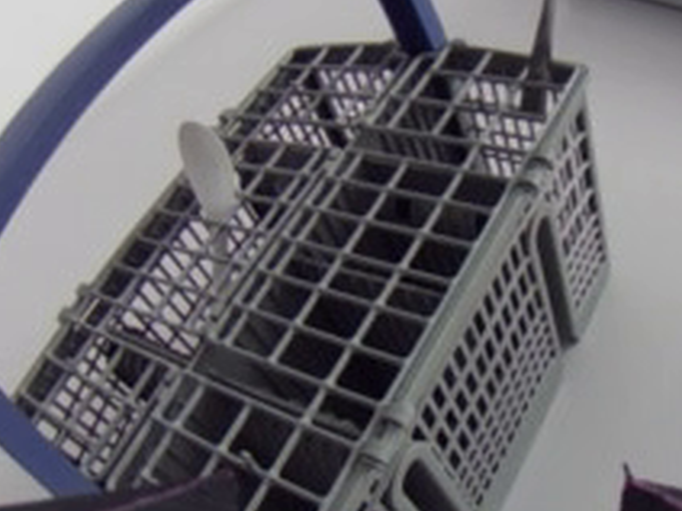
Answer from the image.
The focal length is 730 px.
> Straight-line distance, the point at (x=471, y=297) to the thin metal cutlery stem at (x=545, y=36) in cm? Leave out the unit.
10.6
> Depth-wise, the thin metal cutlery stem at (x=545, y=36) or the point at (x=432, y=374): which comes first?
point at (x=432, y=374)
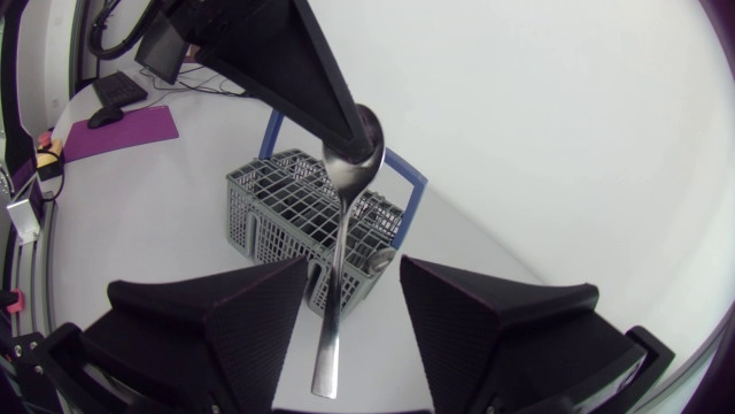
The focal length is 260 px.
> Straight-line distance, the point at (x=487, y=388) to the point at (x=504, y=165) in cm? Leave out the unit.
66.0
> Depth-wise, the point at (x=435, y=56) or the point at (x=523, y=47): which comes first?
point at (x=523, y=47)
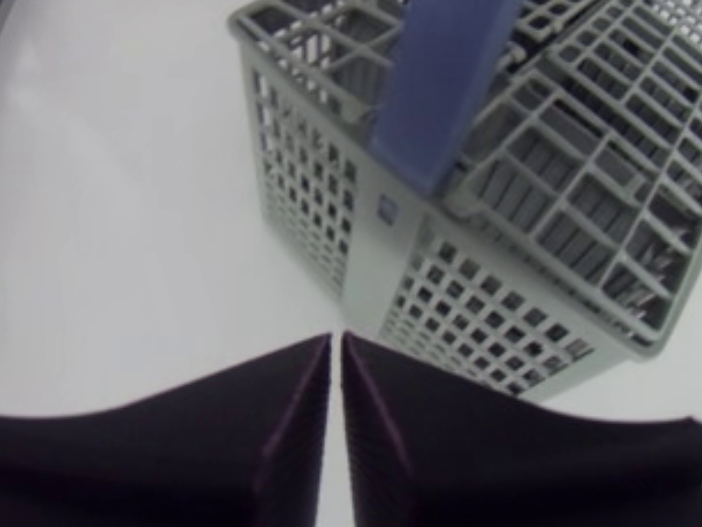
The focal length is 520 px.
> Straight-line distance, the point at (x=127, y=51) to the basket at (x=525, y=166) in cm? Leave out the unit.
27.7
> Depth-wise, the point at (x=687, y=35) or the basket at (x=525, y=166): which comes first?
basket at (x=525, y=166)
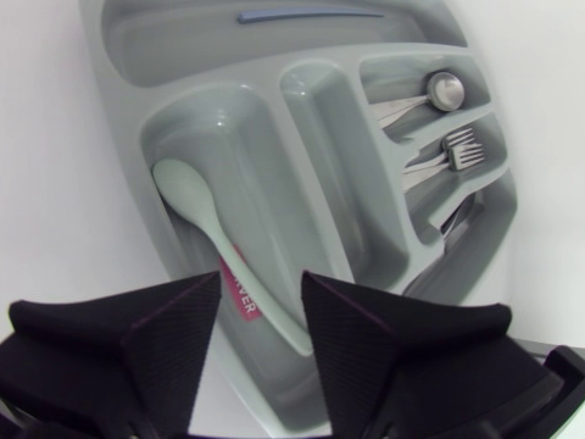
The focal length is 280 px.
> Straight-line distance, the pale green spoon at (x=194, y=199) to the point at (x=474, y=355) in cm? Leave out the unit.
12.3
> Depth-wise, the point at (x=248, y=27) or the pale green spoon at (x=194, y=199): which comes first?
pale green spoon at (x=194, y=199)
